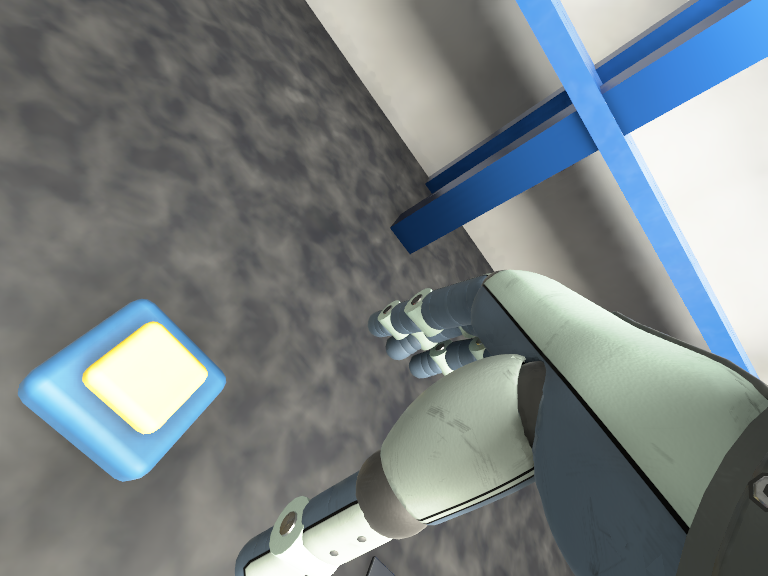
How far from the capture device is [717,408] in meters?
0.054

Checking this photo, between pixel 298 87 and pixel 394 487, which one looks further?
pixel 298 87

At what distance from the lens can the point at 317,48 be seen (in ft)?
2.530

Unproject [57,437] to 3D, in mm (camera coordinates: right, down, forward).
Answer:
(-234, 107, 296)

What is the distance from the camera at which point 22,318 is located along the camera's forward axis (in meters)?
0.306

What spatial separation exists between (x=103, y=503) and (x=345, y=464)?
23.6 centimetres

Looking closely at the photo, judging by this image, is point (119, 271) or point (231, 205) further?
point (231, 205)

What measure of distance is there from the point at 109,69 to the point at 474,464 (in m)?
0.543

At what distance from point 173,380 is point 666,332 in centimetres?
113.9

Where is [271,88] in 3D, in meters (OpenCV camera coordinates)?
(-0.171, -0.303, 0.626)

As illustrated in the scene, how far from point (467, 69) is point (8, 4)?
74.8 cm

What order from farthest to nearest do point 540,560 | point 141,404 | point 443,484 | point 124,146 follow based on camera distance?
point 540,560 → point 124,146 → point 141,404 → point 443,484

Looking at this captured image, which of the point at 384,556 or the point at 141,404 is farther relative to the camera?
the point at 384,556

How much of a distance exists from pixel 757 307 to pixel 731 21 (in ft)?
2.494

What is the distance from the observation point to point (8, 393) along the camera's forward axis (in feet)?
0.937

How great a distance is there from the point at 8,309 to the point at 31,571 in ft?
0.580

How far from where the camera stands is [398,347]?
0.604 ft

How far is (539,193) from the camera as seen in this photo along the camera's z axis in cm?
96.3

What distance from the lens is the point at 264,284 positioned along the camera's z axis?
479 mm

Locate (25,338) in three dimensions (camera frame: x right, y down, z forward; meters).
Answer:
(-0.264, 0.037, 0.303)

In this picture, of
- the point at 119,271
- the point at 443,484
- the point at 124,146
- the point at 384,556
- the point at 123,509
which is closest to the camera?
the point at 443,484

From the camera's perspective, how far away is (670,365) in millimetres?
62

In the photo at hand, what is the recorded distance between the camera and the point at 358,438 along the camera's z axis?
0.495 m
